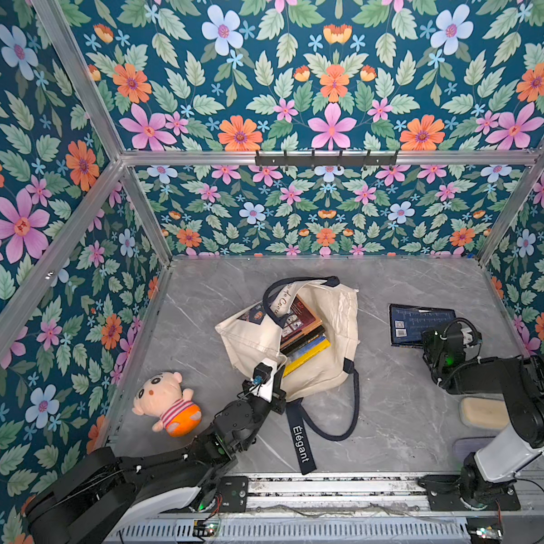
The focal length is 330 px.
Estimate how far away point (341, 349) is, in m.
0.892
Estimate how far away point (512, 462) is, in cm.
56.6
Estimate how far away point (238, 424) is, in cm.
60.9
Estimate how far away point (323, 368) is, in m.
0.915
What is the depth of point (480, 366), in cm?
63.4
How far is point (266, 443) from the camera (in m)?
0.826
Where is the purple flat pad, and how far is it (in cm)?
(462, 447), 78.7 cm
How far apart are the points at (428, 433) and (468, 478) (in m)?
0.180
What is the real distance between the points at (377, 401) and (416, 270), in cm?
51.5
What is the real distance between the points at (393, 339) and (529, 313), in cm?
44.6
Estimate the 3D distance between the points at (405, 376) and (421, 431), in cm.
15.1
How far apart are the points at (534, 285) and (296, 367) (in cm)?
76.2
